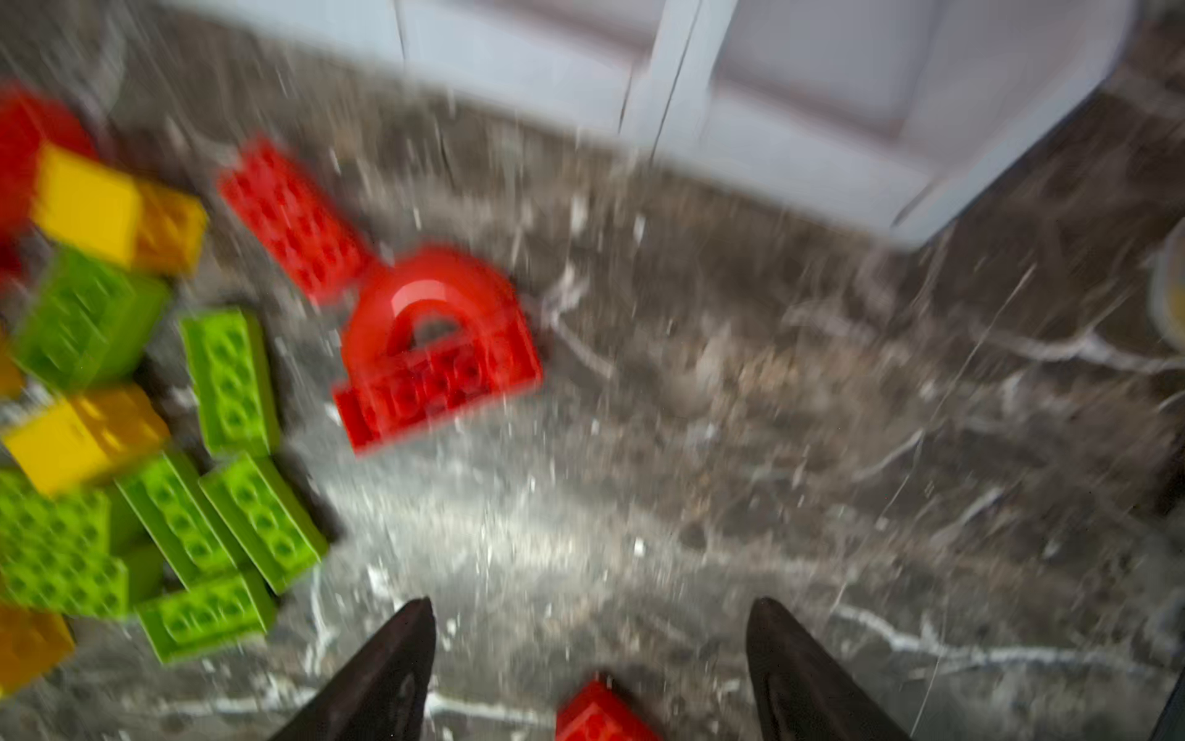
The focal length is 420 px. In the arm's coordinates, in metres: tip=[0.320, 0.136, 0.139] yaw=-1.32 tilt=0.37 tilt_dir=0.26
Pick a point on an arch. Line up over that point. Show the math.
Arch: pixel (436, 339)
Where the gripper would land: (591, 458)
Error right in the image ~ -0.079 m
Error up in the image ~ 0.057 m
Image right, in the arm's axes = (cos(yaw), sin(yaw)) = (cos(-1.32), sin(-1.32)) = (0.248, -0.969)
Image up, in the arm's axes = (-sin(yaw), cos(yaw)) = (0.969, 0.248)
Move = error right * image right + error up * image up = -0.079 * (0.248, -0.969) + 0.057 * (0.969, 0.248) = (0.036, 0.091) m
Goal = tip + move = (0.320, 0.136) + (0.036, 0.091) = (0.356, 0.227) m
Length of the move = sqrt(0.036**2 + 0.091**2) = 0.098 m
Lined up already (within 0.02 m)? 0.098 >= 0.02, so no
